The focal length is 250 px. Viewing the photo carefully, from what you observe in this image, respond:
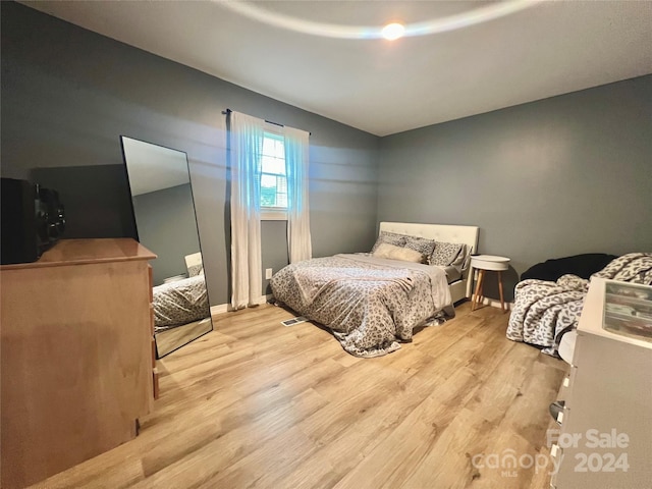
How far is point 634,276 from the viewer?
1.97m

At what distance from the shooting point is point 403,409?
145 centimetres

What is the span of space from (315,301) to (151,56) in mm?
2612

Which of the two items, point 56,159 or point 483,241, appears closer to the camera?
point 56,159

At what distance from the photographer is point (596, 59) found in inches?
81.6

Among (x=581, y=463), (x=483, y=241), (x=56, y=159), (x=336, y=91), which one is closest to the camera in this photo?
(x=581, y=463)

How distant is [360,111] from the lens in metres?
3.31

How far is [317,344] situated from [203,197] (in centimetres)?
183

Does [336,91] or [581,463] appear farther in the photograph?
[336,91]

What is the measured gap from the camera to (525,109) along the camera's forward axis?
2916mm

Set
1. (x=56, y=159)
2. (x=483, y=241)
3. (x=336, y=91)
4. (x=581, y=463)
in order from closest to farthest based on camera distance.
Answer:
(x=581, y=463) < (x=56, y=159) < (x=336, y=91) < (x=483, y=241)

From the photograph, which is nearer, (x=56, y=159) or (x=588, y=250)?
(x=56, y=159)

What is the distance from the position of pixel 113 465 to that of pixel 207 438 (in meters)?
0.37

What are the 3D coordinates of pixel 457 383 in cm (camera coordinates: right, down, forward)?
(88, 93, 169)

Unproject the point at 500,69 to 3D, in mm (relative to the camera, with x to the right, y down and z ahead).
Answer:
(1564, -1564, 2268)

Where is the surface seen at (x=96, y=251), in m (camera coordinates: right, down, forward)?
(-1.22, 0.04, 1.34)

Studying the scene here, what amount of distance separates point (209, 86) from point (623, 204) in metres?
4.17

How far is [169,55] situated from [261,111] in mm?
931

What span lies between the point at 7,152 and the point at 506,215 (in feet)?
15.0

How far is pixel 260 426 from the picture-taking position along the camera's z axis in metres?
1.31

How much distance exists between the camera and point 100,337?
44.0 inches

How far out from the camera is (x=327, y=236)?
3.77 metres

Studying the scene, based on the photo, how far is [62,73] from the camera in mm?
1842
